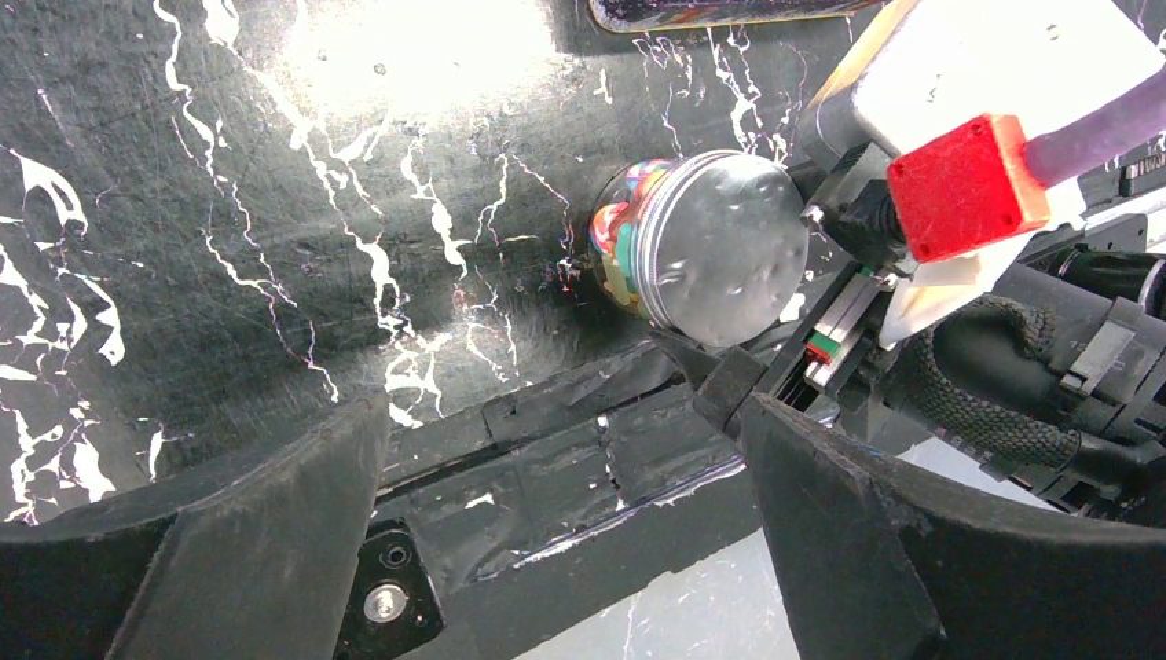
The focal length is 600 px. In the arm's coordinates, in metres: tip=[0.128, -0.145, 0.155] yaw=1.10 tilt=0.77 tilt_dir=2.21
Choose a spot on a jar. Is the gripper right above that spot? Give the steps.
Jar: at (697, 234)
Where the gripper would land: (445, 316)
Offset right in the image ≈ 0.090 m
Offset up in the image ≈ 0.039 m
Image right, in the arm's axes = (cos(yaw), sin(yaw)) = (cos(1.10), sin(1.10)) = (0.454, 0.891)
Image up, in the arm's axes = (-sin(yaw), cos(yaw)) = (-0.891, 0.454)
Move = offset right × image right + offset up × image up = 0.090 × (0.454, 0.891) + 0.039 × (-0.891, 0.454) = (0.006, 0.098) m
Goal = tip + move = (0.128, -0.145) + (0.006, 0.098) = (0.134, -0.047) m
Distance to move = √(0.006² + 0.098²) = 0.098 m
Lined up (within 0.02 m)? 0.098 ≥ 0.02, so no
